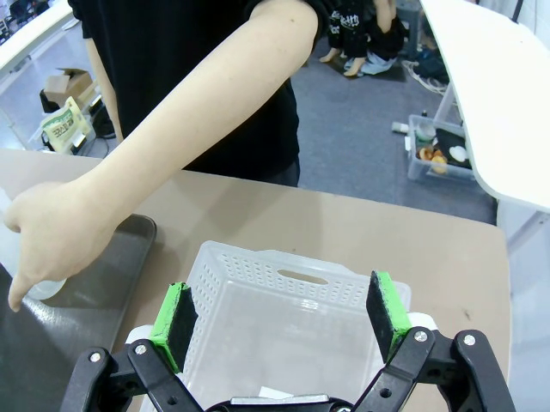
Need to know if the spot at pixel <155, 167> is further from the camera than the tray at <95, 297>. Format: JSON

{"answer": false}

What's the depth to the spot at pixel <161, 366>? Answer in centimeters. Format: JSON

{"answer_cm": 8.8}

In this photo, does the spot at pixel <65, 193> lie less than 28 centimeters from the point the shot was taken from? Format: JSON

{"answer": true}

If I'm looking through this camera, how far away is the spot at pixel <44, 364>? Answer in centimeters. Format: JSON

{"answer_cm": 30.2}

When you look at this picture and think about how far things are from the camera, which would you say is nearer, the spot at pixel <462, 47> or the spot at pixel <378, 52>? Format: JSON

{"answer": "spot at pixel <462, 47>"}

